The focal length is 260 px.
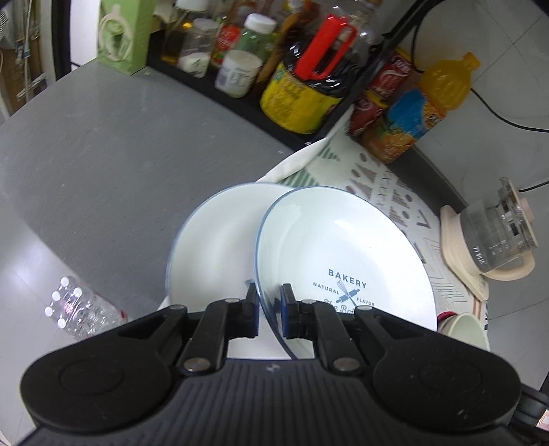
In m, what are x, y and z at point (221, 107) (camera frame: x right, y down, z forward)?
(-0.075, -0.178, 0.342)

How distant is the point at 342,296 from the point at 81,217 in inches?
10.12

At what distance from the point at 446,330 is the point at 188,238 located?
0.27 meters

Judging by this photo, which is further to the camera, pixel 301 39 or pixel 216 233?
pixel 301 39

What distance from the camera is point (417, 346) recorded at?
6.1cm

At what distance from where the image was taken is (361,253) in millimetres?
217

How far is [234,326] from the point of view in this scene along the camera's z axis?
0.331ft

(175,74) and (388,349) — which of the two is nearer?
(388,349)

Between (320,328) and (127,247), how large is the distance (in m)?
0.21

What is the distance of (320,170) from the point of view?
0.36 metres

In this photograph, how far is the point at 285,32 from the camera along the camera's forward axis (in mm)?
269

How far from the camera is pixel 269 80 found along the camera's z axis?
1.099 ft

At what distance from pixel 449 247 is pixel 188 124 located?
49.9 centimetres

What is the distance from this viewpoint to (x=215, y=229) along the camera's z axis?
21.5 cm

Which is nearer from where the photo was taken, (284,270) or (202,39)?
(284,270)

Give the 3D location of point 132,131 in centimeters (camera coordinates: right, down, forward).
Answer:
(-17.4, -12.0, 26.7)

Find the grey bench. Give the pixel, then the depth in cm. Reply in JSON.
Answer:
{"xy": [103, 165], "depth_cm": 23.5}

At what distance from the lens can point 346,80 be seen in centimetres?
27.1
